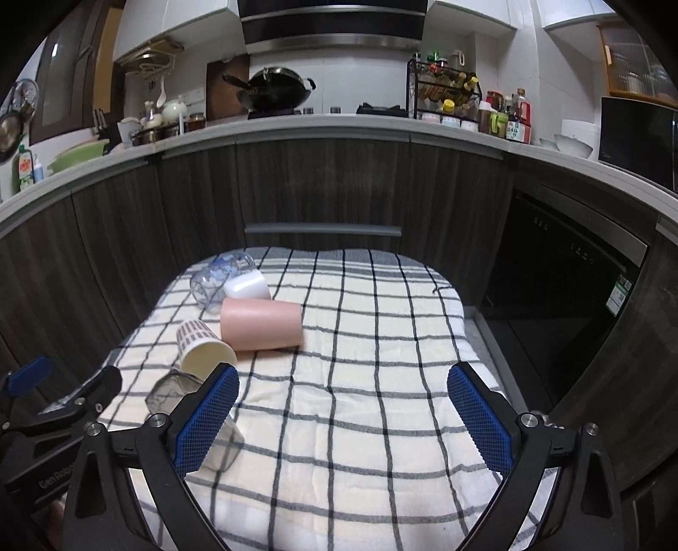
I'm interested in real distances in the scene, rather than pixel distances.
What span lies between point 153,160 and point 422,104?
127.8 centimetres

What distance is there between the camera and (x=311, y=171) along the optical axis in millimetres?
809

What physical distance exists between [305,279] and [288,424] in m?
0.304

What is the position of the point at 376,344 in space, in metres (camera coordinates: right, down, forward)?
(0.049, 0.075, 0.366)

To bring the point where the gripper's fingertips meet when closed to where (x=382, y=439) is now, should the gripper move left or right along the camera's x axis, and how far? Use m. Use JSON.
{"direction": "right", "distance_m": 0.041}

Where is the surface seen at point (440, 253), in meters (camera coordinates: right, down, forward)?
(0.379, -0.146, 0.951)

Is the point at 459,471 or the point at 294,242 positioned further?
the point at 294,242

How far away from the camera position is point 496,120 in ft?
2.456

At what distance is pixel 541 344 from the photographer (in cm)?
60.2

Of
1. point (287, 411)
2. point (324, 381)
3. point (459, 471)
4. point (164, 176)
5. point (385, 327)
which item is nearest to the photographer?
point (459, 471)

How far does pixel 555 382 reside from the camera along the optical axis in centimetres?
50.4

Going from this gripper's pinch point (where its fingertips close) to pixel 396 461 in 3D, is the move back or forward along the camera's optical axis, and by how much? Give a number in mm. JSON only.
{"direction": "forward", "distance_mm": 89}

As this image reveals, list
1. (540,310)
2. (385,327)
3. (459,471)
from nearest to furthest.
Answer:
(459,471) < (385,327) < (540,310)

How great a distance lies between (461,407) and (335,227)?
0.873 metres

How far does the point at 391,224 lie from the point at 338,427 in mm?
776

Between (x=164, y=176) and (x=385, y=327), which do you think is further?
(x=164, y=176)

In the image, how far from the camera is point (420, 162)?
0.771 meters

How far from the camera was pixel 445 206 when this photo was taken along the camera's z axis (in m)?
0.847

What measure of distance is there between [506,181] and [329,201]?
0.665 m

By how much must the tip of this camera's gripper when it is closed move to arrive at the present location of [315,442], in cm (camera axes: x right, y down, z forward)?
(-2.9, 12.0, 10.8)

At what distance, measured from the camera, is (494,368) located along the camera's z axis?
0.882 m

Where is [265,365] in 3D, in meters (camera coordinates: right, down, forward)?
(-0.102, 0.098, 0.326)

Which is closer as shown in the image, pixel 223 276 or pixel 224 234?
pixel 223 276

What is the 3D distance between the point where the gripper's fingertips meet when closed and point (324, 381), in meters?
0.196

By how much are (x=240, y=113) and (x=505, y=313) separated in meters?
1.602

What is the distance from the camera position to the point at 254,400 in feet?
0.906

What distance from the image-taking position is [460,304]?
1.475ft
